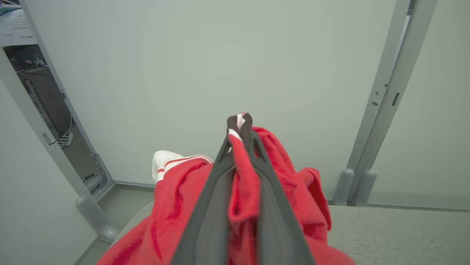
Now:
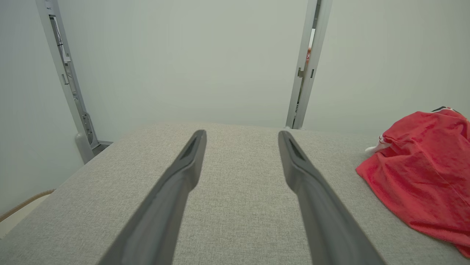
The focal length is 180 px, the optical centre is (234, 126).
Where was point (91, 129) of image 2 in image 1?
[104, 169]
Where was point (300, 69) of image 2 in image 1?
[377, 93]
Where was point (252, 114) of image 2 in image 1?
[299, 154]
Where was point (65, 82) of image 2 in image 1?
[50, 142]
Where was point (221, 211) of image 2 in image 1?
out of view
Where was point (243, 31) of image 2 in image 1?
[288, 44]
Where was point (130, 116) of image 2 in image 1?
[143, 156]
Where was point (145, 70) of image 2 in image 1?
[154, 105]
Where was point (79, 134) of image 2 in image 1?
[80, 198]
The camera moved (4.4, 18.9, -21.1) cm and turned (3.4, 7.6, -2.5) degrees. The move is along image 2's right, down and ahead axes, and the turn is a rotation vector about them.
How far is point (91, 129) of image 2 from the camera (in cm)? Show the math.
Match in image 1: (104, 169)
Lens distortion: small
With the camera's turn undone = (104, 169) rotated by (-3.4, -7.6, 2.5) degrees = (59, 179)
Disparity in y = 179 - 129 = 50 px
Pixels from centre = 179 - 126 = 53 px
Depth = (focal length · move down - pixels from centre · move ahead) / disparity = (180 · 18.9 - 53 · (-21.1)) / 50 = (3402 - (-1118.3)) / 50 = 4520.3 / 50 = 90.4 cm
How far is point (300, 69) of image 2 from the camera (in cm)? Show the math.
Match in image 1: (377, 93)
Lens distortion: small
With the camera's turn undone = (377, 93) rotated by (-3.4, -7.6, 2.5) degrees = (342, 112)
Disparity in y = 112 - 69 = 43 px
Pixels from centre = 112 - 126 = -14 px
Depth = (focal length · move down - pixels from centre · move ahead) / disparity = (180 · 18.9 - (-14) · (-21.1)) / 43 = (3402 - 295.4) / 43 = 3106.6 / 43 = 72.2 cm
